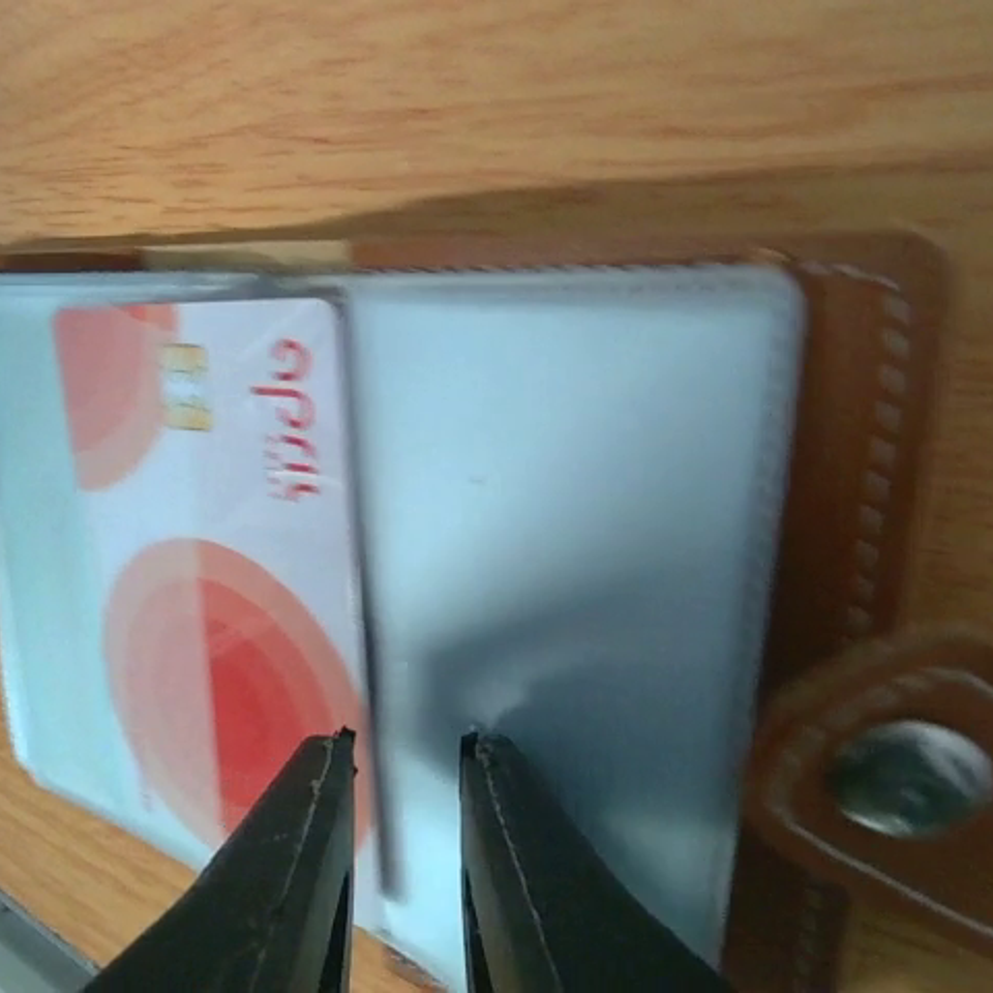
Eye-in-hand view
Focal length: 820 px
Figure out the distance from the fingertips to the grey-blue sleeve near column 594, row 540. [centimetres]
3.7 cm
